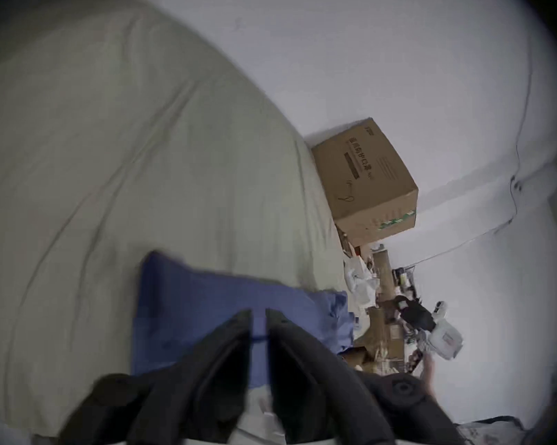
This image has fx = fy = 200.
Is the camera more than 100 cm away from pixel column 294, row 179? No
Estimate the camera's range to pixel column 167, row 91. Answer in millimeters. 250 mm
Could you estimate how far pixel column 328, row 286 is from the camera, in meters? 0.606 m
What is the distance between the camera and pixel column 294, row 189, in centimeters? 61.2 cm
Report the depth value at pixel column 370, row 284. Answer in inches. 38.1 in
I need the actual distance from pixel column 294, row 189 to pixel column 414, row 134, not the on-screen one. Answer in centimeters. 133.8 cm
